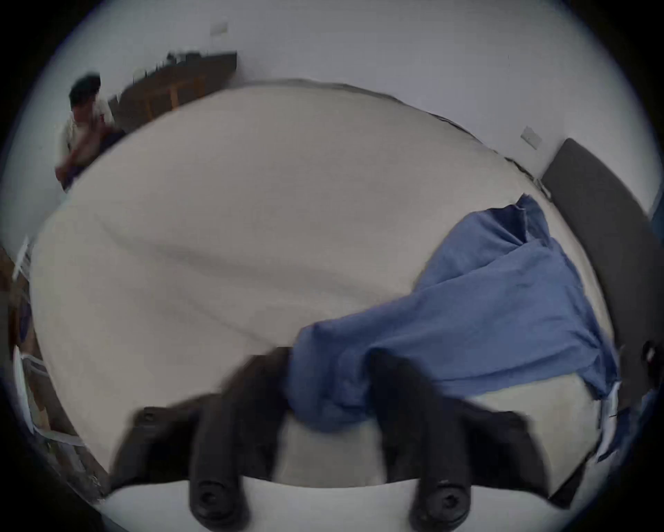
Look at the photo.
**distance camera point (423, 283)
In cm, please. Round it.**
14 cm

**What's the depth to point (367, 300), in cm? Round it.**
13 cm

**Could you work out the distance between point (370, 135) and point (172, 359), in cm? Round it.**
42 cm

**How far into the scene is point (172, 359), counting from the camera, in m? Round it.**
0.09 m

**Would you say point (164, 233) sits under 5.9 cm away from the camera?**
nope

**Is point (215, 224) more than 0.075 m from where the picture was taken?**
yep

